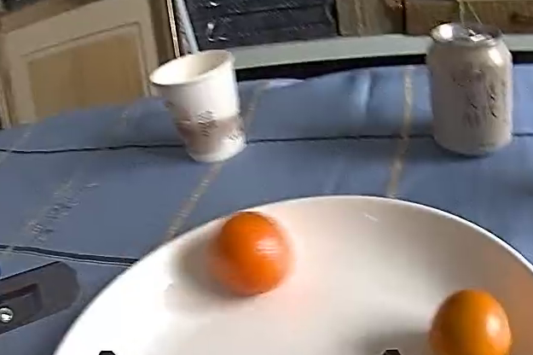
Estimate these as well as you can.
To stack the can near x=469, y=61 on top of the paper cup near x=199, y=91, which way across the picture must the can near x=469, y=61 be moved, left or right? Left
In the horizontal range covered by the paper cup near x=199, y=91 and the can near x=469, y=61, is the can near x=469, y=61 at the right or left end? Right
